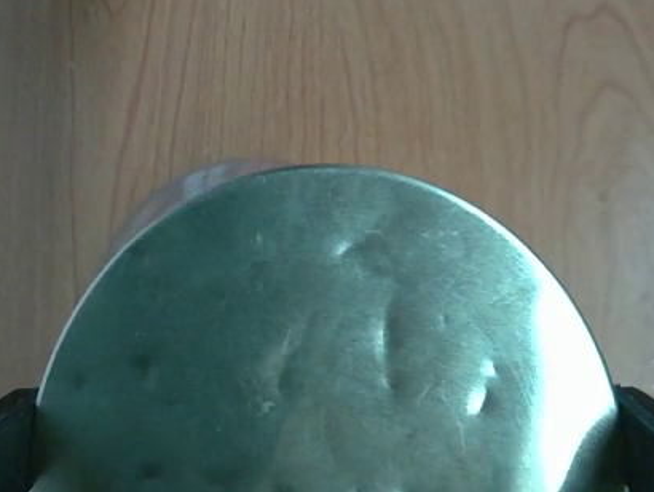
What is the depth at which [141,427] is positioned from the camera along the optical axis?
8.5cm

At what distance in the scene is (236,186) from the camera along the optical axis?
9.1cm

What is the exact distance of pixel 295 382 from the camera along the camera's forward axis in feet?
0.278

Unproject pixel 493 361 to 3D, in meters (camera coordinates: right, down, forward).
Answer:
(0.022, 0.015, 0.085)

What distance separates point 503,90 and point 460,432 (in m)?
0.157

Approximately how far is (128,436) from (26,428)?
0.016m

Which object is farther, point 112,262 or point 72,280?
point 72,280

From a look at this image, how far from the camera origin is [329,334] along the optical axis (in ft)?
0.282

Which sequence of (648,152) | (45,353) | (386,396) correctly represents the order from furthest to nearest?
(45,353) > (648,152) > (386,396)

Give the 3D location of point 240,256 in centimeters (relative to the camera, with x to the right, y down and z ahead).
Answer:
(-1.2, 0.1, 8.9)

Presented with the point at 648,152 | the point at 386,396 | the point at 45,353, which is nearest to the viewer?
the point at 386,396

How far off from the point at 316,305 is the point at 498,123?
0.481ft

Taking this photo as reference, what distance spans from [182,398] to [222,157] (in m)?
0.152

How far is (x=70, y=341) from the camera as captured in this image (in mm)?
88

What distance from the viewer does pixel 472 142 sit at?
21.2 cm

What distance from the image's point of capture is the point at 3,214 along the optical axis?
239mm

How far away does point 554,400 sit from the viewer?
0.084m

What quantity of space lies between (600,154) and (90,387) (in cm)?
17.7

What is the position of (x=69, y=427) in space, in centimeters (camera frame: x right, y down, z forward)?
(-3.5, 2.4, 8.5)

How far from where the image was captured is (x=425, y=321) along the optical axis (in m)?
0.086

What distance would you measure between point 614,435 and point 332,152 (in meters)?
0.150

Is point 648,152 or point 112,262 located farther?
point 648,152

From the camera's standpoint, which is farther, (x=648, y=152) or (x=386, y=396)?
(x=648, y=152)
